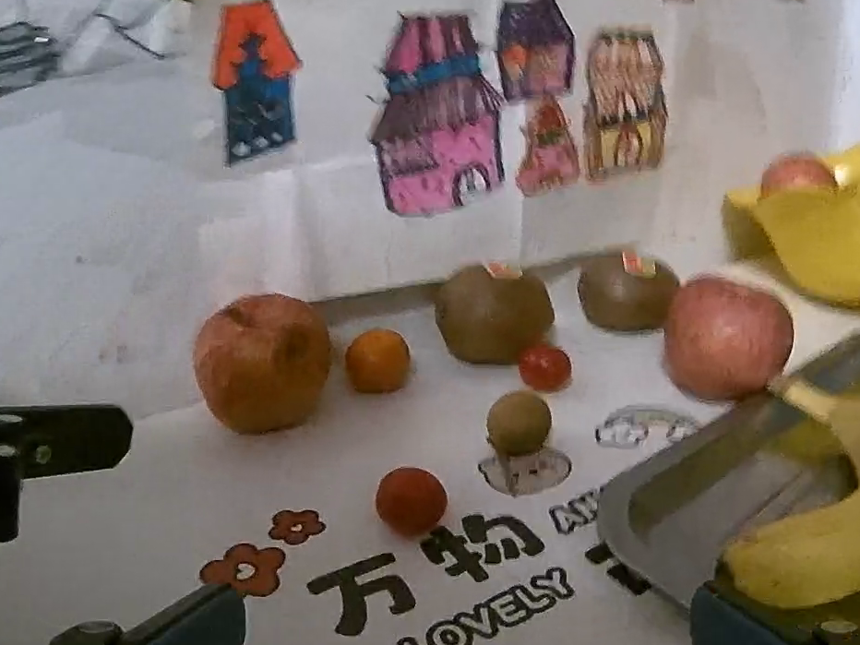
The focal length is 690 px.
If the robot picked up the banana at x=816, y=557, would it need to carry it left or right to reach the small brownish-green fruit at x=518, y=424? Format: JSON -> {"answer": "left"}
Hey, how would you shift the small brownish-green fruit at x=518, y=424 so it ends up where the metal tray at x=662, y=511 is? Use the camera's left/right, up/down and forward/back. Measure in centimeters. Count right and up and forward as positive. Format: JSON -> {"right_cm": 5.5, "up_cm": -3.4, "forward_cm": -3.1}
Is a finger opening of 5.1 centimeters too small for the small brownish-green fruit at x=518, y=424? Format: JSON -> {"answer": false}
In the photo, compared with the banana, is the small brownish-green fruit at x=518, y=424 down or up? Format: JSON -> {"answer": "up"}
